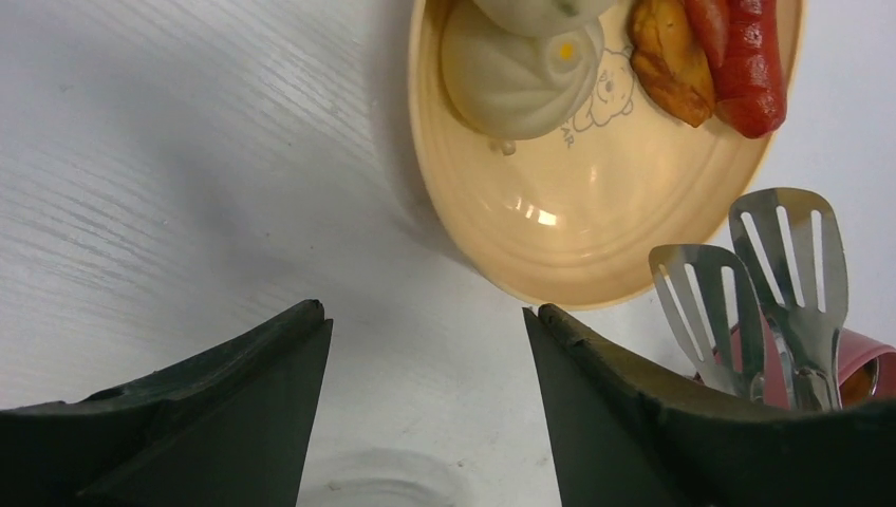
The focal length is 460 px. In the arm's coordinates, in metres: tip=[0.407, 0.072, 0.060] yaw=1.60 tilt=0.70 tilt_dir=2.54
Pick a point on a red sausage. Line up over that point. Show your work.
Red sausage: pixel (748, 78)
Where the gripper would land: (383, 265)
Offset right in the image ~ 0.161 m
Offset up in the image ~ 0.074 m
Image right, in the arm's axes = (cos(yaw), sin(yaw)) = (cos(1.60), sin(1.60)) = (-0.029, 1.000)
Image up, in the arm's axes = (-sin(yaw), cos(yaw)) = (-1.000, -0.029)
Move = offset right * image right + offset up * image up = 0.161 * (-0.029, 1.000) + 0.074 * (-1.000, -0.029) = (-0.079, 0.159) m
Goal = tip + move = (0.407, 0.072) + (-0.079, 0.159) = (0.328, 0.231) m
Distance to move = sqrt((-0.079)**2 + 0.159**2) = 0.178 m
Lined up already (within 0.02 m)? 0.178 >= 0.02, so no
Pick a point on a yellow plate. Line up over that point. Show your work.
Yellow plate: pixel (558, 211)
Where the gripper would land: (383, 265)
Offset right in the image ~ 0.084 m
Offset up in the image ~ 0.016 m
Image right, in the arm's axes = (cos(yaw), sin(yaw)) = (cos(1.60), sin(1.60)) = (-0.029, 1.000)
Image up, in the arm's axes = (-sin(yaw), cos(yaw)) = (-1.000, -0.029)
Move = offset right * image right + offset up * image up = 0.084 * (-0.029, 1.000) + 0.016 * (-1.000, -0.029) = (-0.018, 0.084) m
Goal = tip + move = (0.407, 0.072) + (-0.018, 0.084) = (0.389, 0.156) m
Distance to move = sqrt((-0.018)**2 + 0.084**2) = 0.086 m
Lined up already (within 0.02 m)? 0.086 >= 0.02, so no
